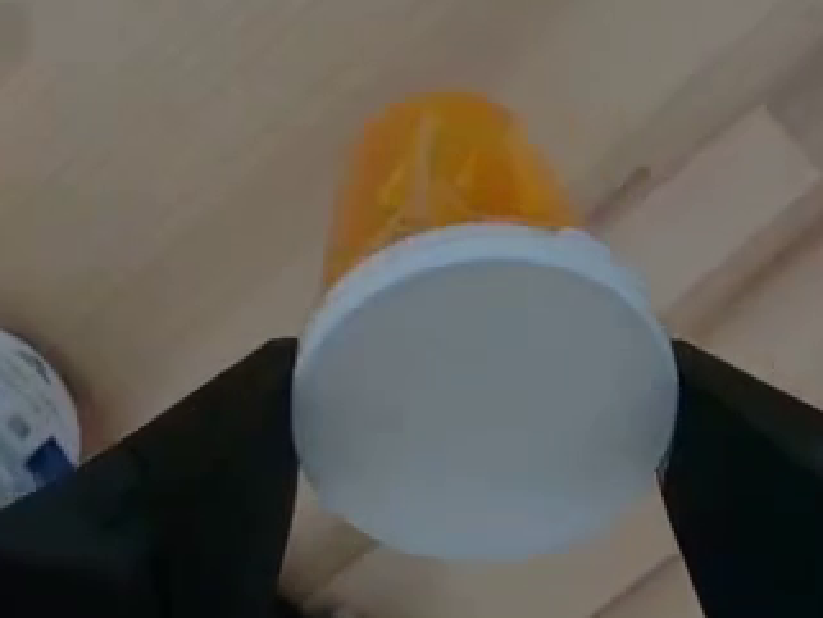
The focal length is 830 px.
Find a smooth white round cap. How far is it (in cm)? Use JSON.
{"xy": [488, 373], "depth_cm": 9.0}
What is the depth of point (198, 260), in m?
0.22
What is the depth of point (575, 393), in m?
0.09
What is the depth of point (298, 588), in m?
0.39
